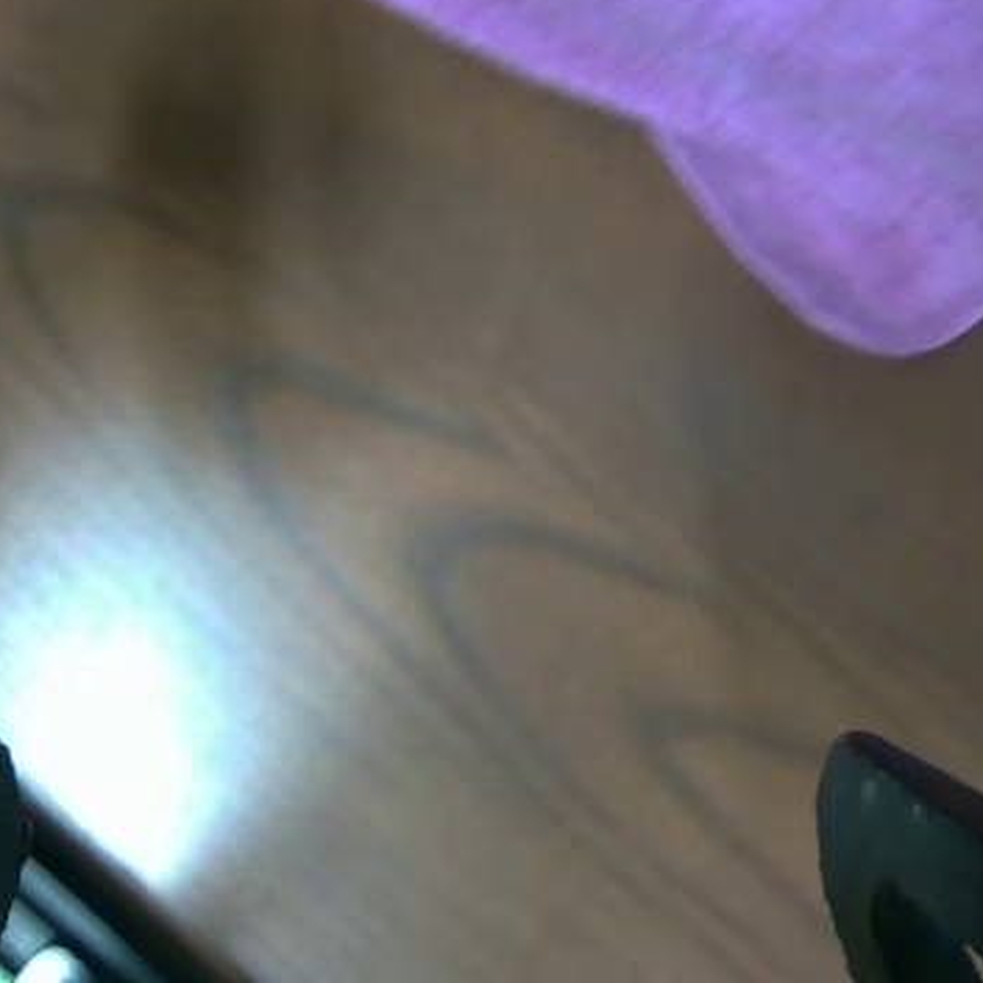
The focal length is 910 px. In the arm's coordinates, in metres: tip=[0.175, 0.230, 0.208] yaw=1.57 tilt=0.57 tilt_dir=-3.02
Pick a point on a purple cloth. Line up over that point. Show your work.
Purple cloth: pixel (889, 118)
Going straight down, the gripper lands at: (462, 666)
Gap right in the image ~ 0.153 m
Gap up in the image ~ 0.192 m
Image right, in the arm's axes = (cos(yaw), sin(yaw)) = (cos(1.57), sin(1.57)) = (0.001, 1.000)
Image up, in the arm's axes = (-sin(yaw), cos(yaw)) = (-1.000, 0.001)
Move = gap right * image right + gap up * image up = 0.153 * (0.001, 1.000) + 0.192 * (-1.000, 0.001) = (-0.192, 0.153) m
Target = tip + move = (0.175, 0.230) + (-0.192, 0.153) = (-0.017, 0.383) m
Length of the move = sqrt((-0.192)**2 + 0.153**2) = 0.246 m
Already lined up (within 0.02 m)? 0.246 >= 0.02, so no
